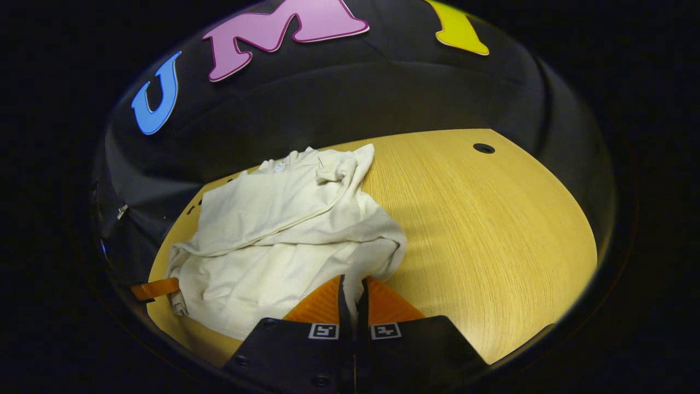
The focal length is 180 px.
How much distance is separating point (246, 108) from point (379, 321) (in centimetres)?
50.6

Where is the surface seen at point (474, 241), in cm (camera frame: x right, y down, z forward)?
(15.4, 5.6, 17.3)

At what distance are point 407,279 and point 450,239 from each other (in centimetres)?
7.8

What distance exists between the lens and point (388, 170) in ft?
1.086

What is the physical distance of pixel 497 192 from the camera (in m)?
0.218

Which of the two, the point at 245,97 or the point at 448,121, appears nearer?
the point at 245,97

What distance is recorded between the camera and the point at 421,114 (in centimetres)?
38.3

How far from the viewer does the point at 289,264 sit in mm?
199

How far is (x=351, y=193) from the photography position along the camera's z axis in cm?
25.2

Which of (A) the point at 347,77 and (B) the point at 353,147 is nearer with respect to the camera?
(A) the point at 347,77

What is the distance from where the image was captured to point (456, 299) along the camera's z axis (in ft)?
0.424

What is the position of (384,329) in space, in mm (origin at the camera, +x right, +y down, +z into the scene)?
(16, 69, 62)

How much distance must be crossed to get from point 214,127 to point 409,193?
544 millimetres

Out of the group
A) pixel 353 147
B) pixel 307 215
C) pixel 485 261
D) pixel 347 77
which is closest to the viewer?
pixel 485 261

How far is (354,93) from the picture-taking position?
0.332 meters

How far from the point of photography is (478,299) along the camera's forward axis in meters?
0.119

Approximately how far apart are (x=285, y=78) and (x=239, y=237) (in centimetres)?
37.8

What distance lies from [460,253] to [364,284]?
0.415 ft

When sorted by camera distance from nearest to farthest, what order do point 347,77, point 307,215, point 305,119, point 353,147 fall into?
point 307,215 → point 347,77 → point 305,119 → point 353,147

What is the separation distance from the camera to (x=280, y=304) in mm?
153

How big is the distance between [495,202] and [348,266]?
0.242 m

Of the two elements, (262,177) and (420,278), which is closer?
(420,278)

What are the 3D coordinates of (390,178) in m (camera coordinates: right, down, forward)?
(0.072, -0.049, 0.311)
